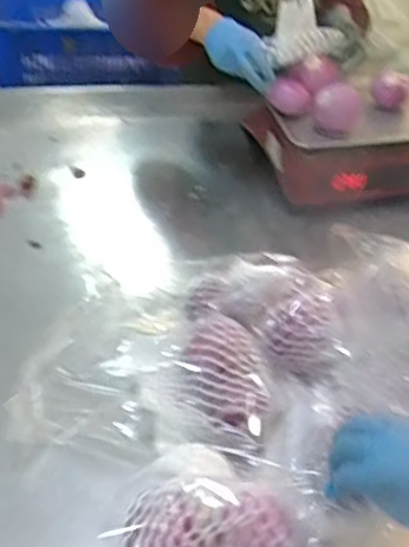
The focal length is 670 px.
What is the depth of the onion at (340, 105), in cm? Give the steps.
Edges: (338, 82), (338, 133)
Physical size ≈ 8.1 cm
Size in pixels = 133 − 82 = 51 px
Depth = focal length × physical size / size in pixels = 670 × 8.1 / 51 = 106.4 cm
